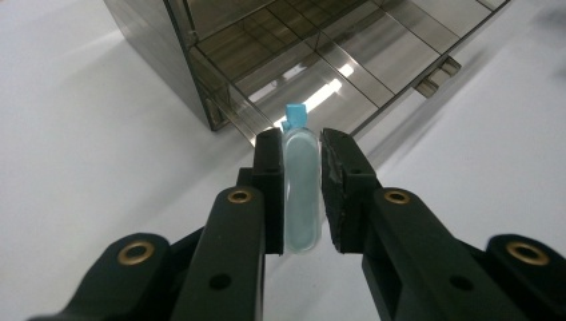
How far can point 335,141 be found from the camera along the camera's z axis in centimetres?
10.1

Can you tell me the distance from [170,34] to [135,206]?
0.350ft

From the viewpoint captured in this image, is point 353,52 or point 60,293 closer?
point 60,293

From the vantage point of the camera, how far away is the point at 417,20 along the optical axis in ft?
0.884

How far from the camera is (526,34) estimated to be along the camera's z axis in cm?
26.6

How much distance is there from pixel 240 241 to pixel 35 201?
0.190 meters

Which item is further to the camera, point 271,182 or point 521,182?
point 521,182

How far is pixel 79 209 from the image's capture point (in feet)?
0.592

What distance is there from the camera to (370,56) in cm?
24.7

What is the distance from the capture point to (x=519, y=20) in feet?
0.900

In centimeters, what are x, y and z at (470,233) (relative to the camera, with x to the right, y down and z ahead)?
(11.7, 4.5, 18.0)

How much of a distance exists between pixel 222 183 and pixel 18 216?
125mm

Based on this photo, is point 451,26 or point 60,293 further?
point 451,26

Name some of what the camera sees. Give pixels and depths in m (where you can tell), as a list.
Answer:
- open drawer [319,74]: 0.237 m
- small clear vial [301,191]
- blue cap [295,115]: 0.103 m

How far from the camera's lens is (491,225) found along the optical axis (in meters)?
0.182

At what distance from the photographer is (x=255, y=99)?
0.223m

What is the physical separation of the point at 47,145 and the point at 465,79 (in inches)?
12.70

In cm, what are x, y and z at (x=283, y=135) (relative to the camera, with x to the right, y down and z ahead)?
(0.0, -0.9, 10.2)
